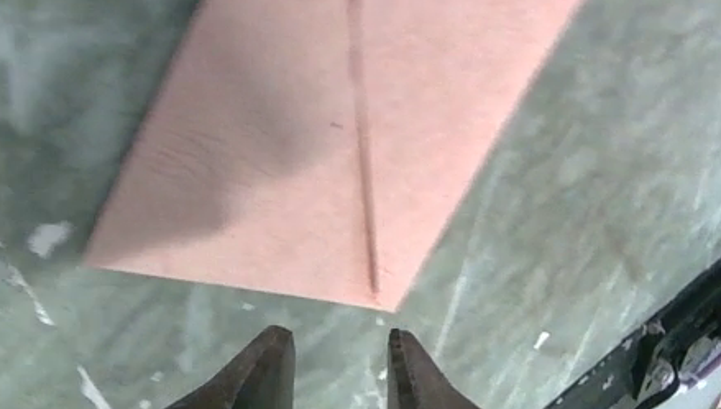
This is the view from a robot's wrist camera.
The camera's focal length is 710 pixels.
Estimate depth: the point at 610,238.
32.0 cm

Give the 3D distance separating the point at 370,296 and the point at 567,102.
9.3 cm

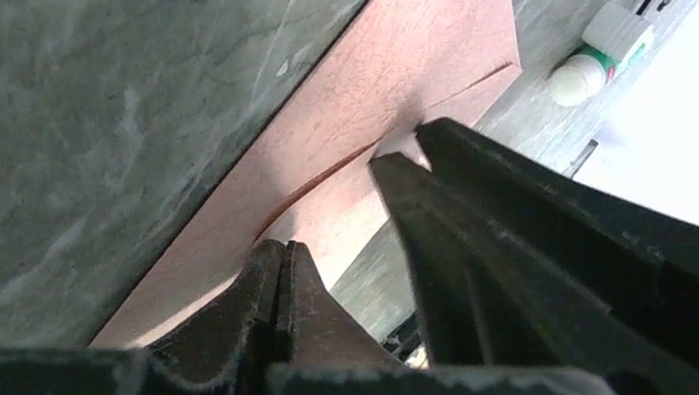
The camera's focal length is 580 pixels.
Estimate depth: the point at 663,311.
13.9 cm

Give the 3D distance separating the point at 467,183 and the point at 300,301.
7.9 cm

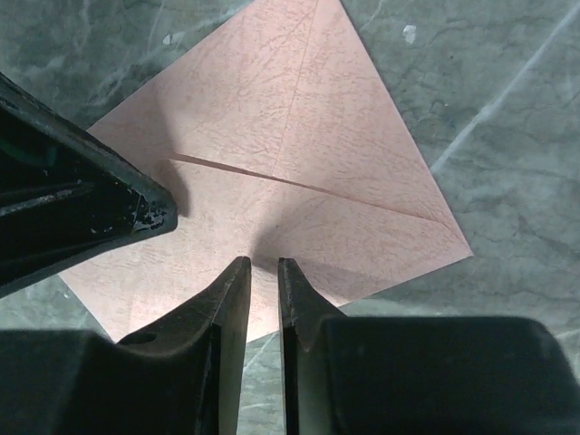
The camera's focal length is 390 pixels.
Estimate depth: the point at 437,263.
14.5 cm

Give the 3D distance separating the point at 437,263 and the point at 300,323.
8.2 cm

